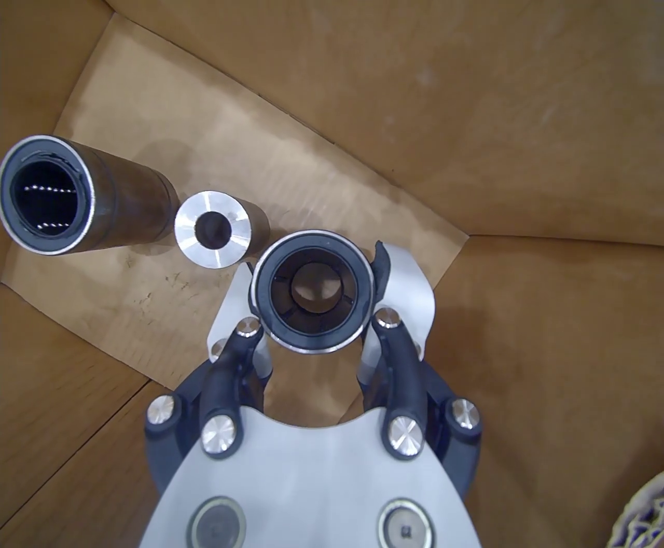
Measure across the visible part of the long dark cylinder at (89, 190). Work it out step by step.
Real size ~ 4.6 cm
Edges: (89, 147), (89, 249)
Size in pixels = 249 - 147 = 102 px
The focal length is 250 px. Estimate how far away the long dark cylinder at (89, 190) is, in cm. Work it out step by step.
Distance = focal length * real size / size in pixels = 250 * 4.6 / 102 = 11.3 cm
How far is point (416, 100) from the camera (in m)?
0.079
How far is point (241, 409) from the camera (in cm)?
6.4
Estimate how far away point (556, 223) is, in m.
0.094
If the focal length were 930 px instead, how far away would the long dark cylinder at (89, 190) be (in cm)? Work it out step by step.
Distance = focal length * real size / size in pixels = 930 * 4.6 / 102 = 41.9 cm
